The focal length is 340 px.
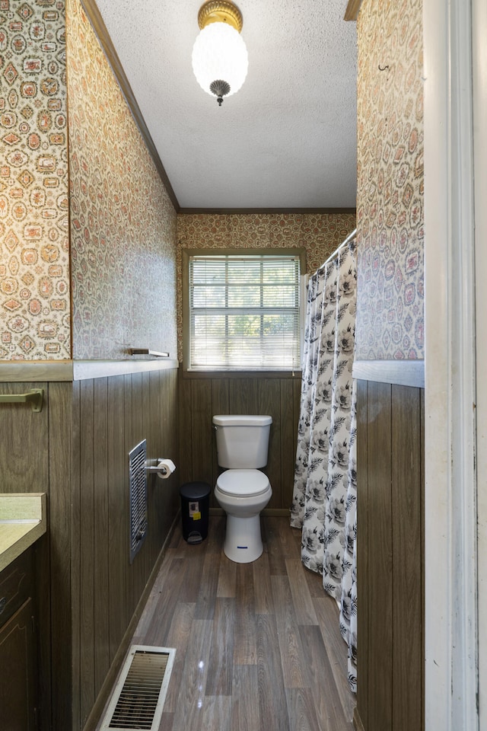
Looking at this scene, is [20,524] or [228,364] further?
[228,364]

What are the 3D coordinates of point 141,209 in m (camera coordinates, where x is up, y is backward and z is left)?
(0.84, -1.85, 0.54)

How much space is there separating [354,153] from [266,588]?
257cm

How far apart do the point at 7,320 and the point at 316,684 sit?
5.72ft

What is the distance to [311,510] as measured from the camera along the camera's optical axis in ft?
7.10

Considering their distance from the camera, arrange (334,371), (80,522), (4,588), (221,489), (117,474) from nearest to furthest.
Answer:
(4,588) < (80,522) < (117,474) < (334,371) < (221,489)

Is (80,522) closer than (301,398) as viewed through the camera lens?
Yes

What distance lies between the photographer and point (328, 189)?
98.7 inches

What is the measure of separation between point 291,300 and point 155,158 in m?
1.42

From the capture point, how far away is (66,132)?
1022 millimetres

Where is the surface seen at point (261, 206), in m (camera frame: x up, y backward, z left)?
(1.28, -2.79, -0.14)

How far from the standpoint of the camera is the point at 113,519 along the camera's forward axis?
4.61 feet

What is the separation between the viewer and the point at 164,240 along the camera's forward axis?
2418 millimetres

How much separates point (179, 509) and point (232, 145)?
2546 mm

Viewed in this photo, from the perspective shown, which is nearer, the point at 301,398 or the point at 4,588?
the point at 4,588

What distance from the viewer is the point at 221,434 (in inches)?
103

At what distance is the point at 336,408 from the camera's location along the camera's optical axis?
1822mm

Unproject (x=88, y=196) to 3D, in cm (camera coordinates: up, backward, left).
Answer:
(58, -117, 53)

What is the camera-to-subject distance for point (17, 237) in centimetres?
103

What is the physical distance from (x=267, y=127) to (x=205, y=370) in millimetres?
1707

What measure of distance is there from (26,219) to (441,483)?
1.26m

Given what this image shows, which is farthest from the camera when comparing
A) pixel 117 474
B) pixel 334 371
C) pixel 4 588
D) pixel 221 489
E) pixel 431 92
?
pixel 221 489

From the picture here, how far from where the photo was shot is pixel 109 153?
54.6 inches
